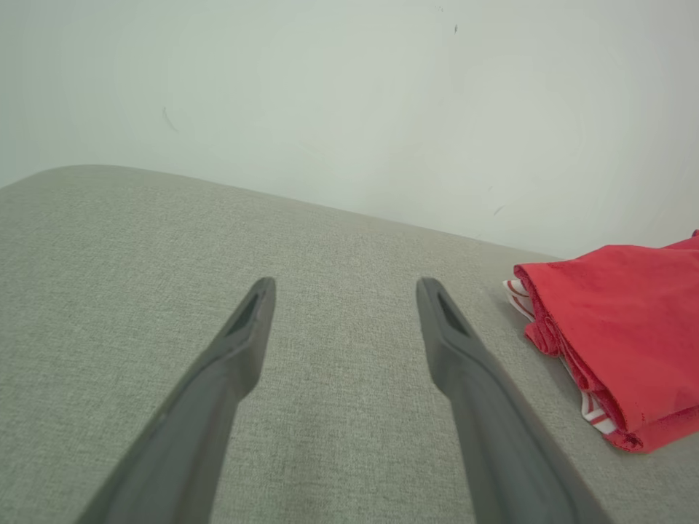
Along the viewing direction, how far away is the garment @ <654, 328> in mm? No need to be exact.
=> 263
Along the viewing direction, how far away is the point at <12, 404> in mm? No need to be exact.
=> 164
Along the viewing direction, how far away is the point at <127, 328> in mm? No need to be exact.
=> 212
Along the viewing direction, how far away is the point at <339, 38> in mm? No need to be exact.
=> 482
Along the viewing direction, how far away is the point at <509, 143> in mm? No need to be exact.
=> 567
Along the viewing direction, how far away is the point at <453, 481> in mm? No need to be exact.
=> 187
At what distance from the camera does the point at <404, 135> appear in mm? No need to be exact.
=> 556
